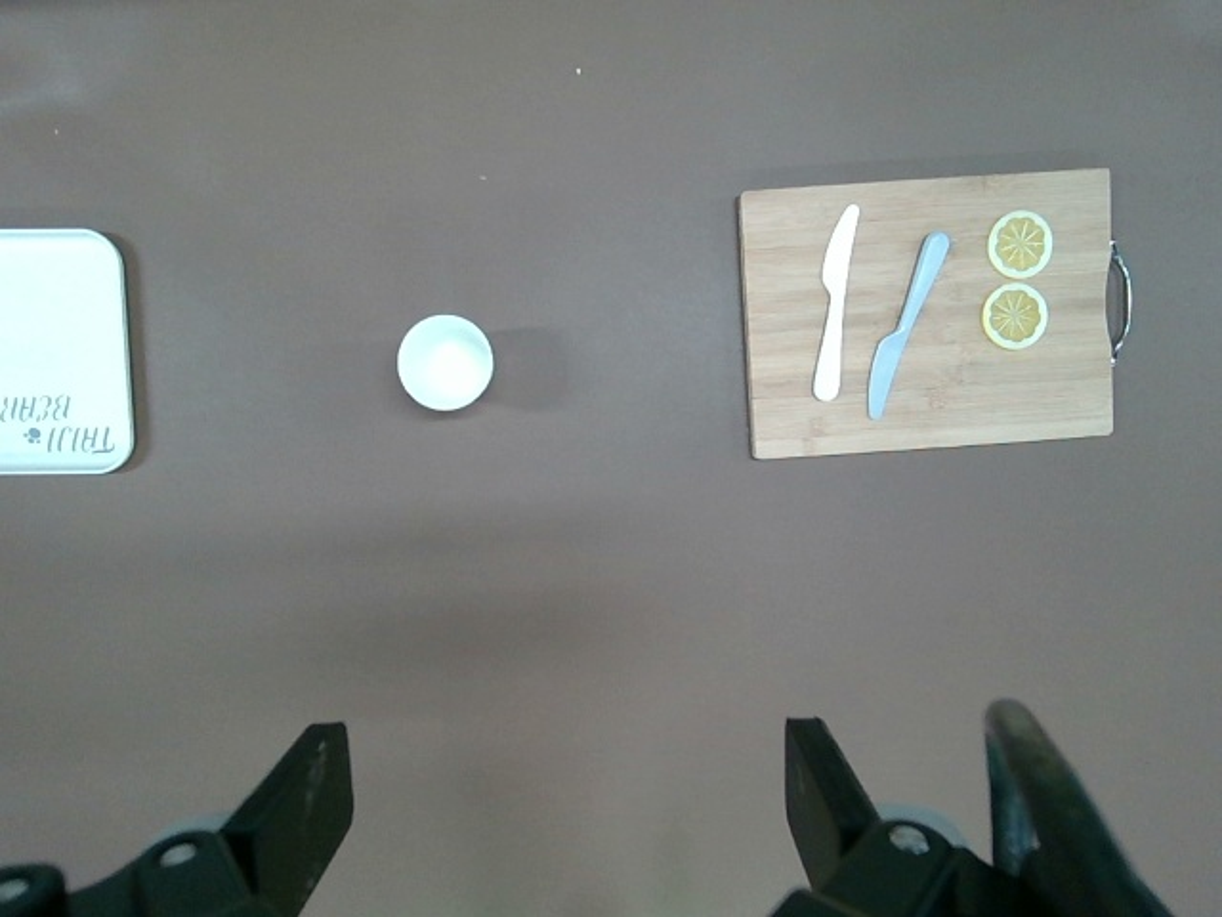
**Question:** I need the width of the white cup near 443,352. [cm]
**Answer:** 7.6

